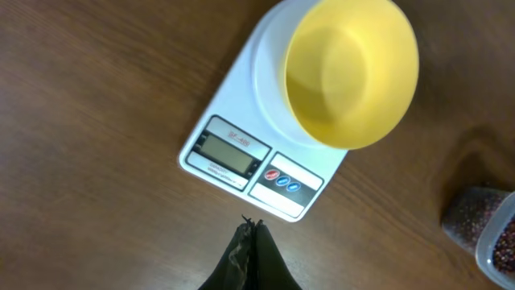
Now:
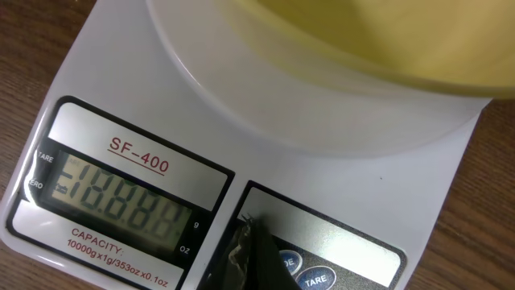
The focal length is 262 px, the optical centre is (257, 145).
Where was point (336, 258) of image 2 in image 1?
[301, 179]
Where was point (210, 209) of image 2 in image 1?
[261, 159]
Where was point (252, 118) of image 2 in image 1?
[284, 132]
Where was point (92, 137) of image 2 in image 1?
[222, 130]
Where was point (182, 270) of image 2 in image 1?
[247, 180]
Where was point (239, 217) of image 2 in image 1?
[271, 163]
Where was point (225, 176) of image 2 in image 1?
[269, 148]
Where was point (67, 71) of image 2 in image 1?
[216, 104]
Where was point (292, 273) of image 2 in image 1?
[286, 184]
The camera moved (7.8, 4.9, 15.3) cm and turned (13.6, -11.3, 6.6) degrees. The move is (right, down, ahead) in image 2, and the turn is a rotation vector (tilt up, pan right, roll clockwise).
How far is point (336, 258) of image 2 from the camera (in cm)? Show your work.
In image 1: (301, 179)
Lens distortion: small
With the camera's turn undone = (301, 179) rotated by (-13.6, 11.3, -6.6) degrees = (369, 240)
Parallax in x = 369 − 336 = 33 px
Pixels from centre = 369 − 257 = 112 px
Depth = (focal length × move right − pixels from centre × move ahead) / parallax = (262 × 7.8 − 112 × 15.3) / 33 = (2043.6 − 1713.6) / 33 = 330 / 33 = 10.0 cm
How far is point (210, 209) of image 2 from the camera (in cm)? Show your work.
In image 1: (261, 159)
Lens distortion: small
With the camera's turn undone = (261, 159) rotated by (-13.6, 11.3, -6.6) degrees = (320, 221)
Parallax in x = 320 − 210 = 110 px
Pixels from centre = 320 − 257 = 63 px
Depth = (focal length × move right − pixels from centre × move ahead) / parallax = (262 × 7.8 − 63 × 15.3) / 110 = (2043.6 − 963.9) / 110 = 1079.7 / 110 = 9.8 cm
